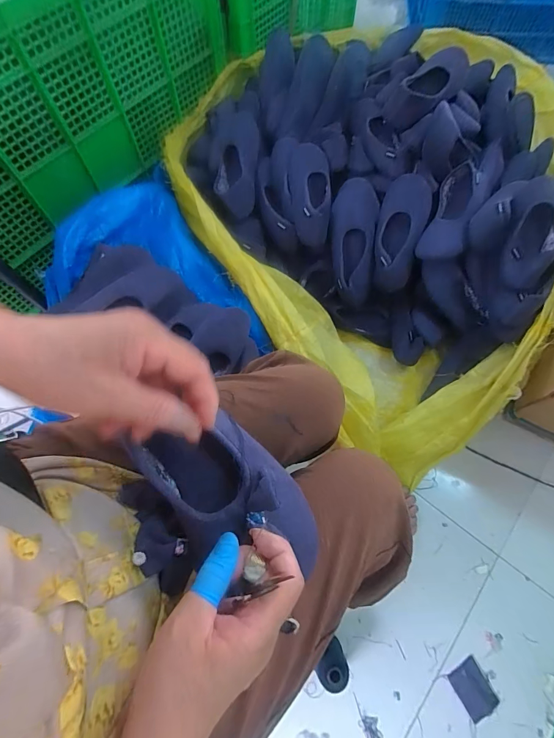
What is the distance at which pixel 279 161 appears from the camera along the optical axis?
85.3 cm

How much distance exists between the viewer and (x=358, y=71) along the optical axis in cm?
96.8

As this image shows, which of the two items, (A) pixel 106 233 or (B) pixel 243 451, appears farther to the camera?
(A) pixel 106 233

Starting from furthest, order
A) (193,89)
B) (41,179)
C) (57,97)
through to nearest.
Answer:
(193,89) > (41,179) > (57,97)

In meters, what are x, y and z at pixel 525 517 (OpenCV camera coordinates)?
(0.535, 0.320, 0.766)

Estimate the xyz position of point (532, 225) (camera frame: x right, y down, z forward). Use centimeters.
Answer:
(51.5, -28.9, 71.7)

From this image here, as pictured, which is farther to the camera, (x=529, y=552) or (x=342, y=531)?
(x=529, y=552)

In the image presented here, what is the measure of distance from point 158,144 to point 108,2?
289 millimetres

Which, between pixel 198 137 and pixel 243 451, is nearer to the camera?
pixel 243 451

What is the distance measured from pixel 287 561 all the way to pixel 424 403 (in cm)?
57.1

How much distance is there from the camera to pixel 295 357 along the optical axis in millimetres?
454

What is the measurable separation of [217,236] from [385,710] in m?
0.962

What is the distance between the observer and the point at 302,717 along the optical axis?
0.642m

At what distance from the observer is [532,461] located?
31.58 inches

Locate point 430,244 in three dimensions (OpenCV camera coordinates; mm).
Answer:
(336, -273, 781)

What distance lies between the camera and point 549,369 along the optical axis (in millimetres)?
699

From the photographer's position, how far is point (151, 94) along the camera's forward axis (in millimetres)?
867

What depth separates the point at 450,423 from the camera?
0.731m

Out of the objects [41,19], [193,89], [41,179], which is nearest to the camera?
[41,19]

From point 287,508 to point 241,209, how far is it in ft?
2.511

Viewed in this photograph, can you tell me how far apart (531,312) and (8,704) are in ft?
2.819

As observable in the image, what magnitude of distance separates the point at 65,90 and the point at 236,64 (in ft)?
1.655

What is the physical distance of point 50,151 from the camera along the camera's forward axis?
765mm
